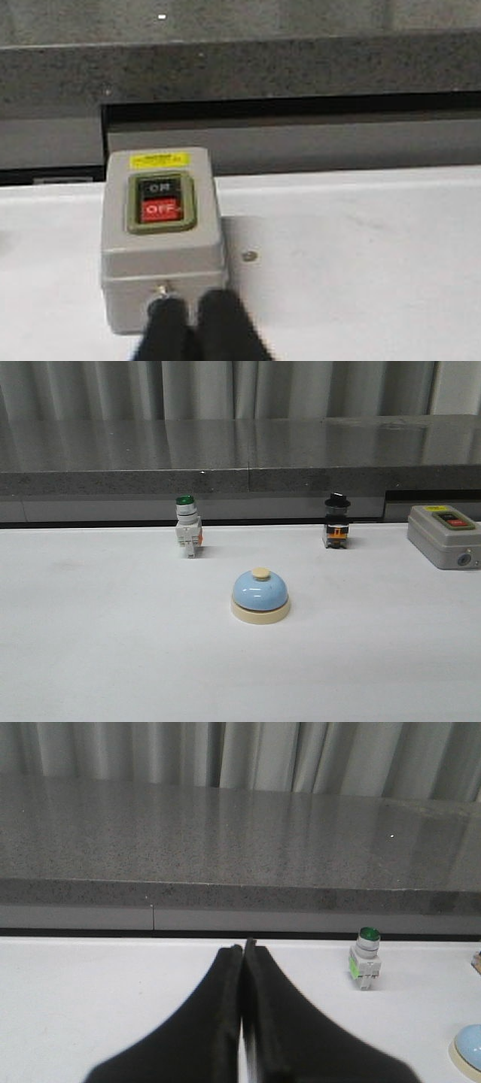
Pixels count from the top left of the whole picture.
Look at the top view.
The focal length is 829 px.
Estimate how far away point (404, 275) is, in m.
0.436
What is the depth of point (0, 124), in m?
0.528
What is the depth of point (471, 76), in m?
0.507
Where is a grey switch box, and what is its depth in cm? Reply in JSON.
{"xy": [161, 260], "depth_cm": 38.0}
